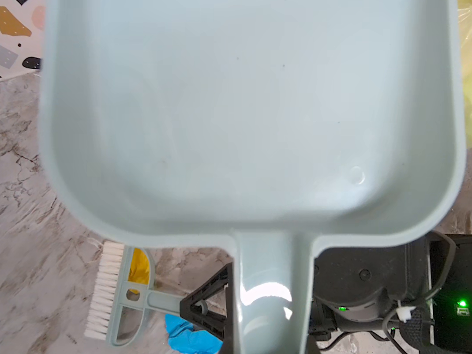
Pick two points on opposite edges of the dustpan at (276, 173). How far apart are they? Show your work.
True span: about 11.4 cm
Edges: (47, 173), (462, 173)
Span in pixels = 462 - 47 = 415 px
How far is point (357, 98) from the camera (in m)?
0.11
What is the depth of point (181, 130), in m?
0.10
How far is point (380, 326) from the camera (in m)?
0.19
